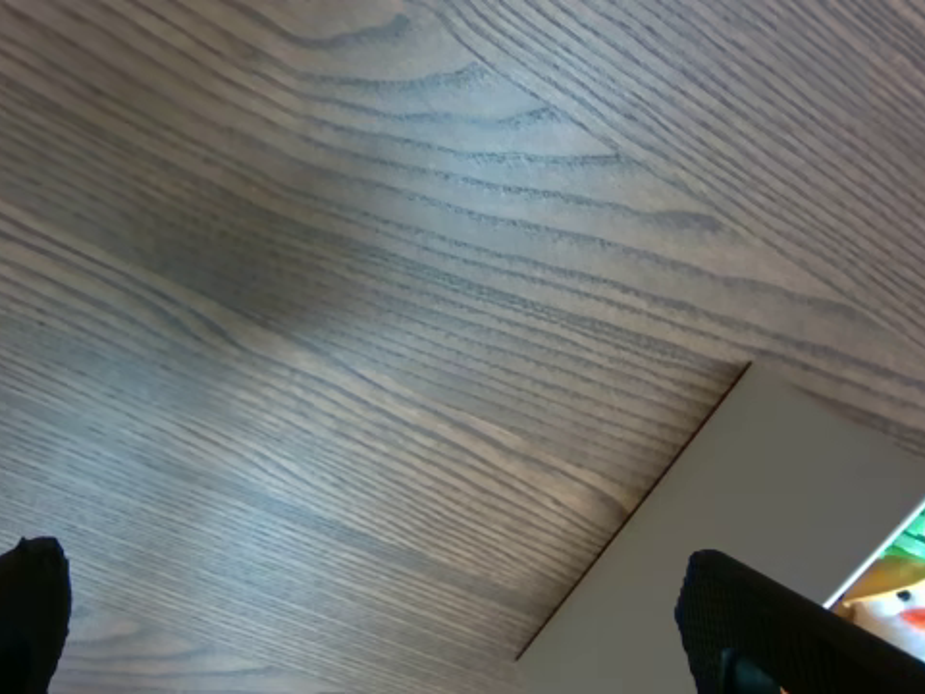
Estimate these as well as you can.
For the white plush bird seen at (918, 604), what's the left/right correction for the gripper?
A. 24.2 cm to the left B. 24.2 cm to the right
B. 24.2 cm to the right
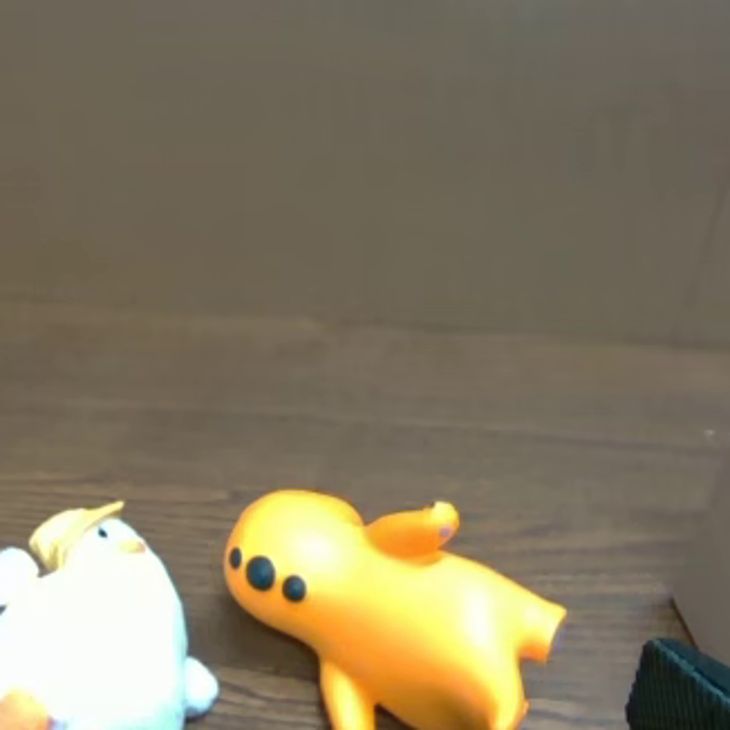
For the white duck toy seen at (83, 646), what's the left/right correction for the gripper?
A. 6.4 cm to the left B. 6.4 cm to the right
A. 6.4 cm to the left
